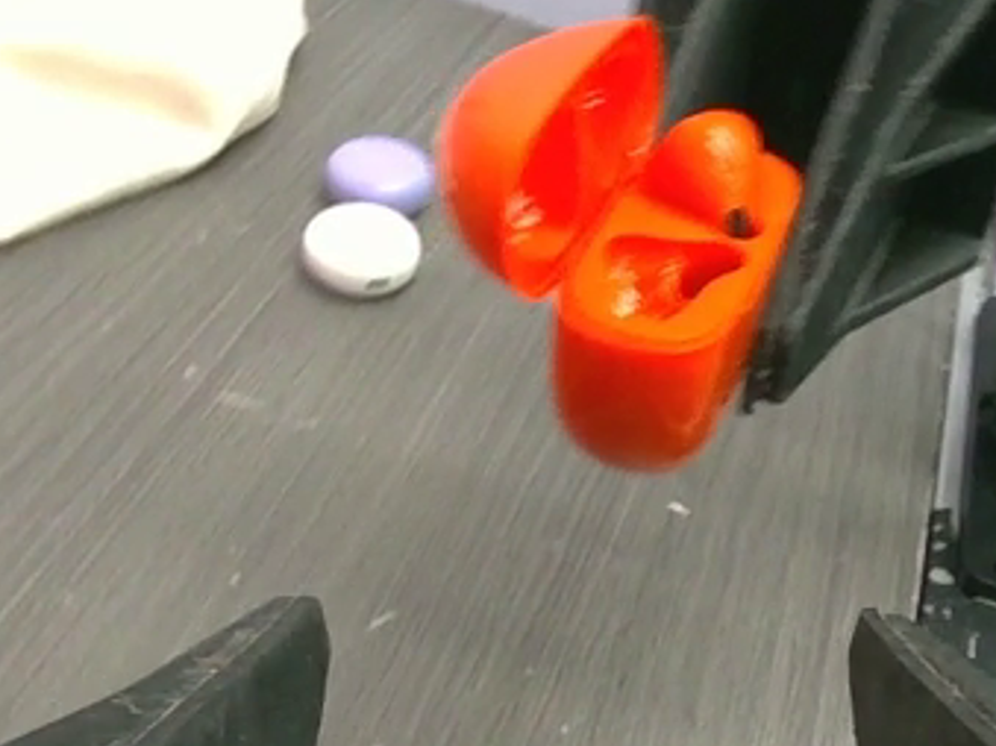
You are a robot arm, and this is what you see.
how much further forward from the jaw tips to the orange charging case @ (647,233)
about 2.6 cm

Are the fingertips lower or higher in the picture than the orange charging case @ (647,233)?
lower

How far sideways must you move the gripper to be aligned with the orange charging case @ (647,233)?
right by 0.8 cm

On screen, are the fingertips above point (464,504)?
no

